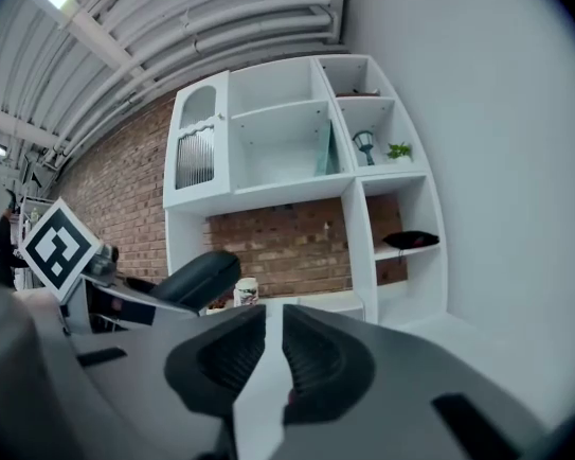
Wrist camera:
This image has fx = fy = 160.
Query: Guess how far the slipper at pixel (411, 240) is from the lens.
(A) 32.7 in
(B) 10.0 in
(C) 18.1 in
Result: C
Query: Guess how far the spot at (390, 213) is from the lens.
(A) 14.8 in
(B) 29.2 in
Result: B
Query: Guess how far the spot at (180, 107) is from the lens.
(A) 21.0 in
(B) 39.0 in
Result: A
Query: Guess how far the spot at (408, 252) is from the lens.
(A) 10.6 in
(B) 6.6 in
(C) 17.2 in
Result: C
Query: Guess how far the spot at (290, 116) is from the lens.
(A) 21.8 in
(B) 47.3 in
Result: A
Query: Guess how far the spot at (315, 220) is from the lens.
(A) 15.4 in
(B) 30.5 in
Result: B
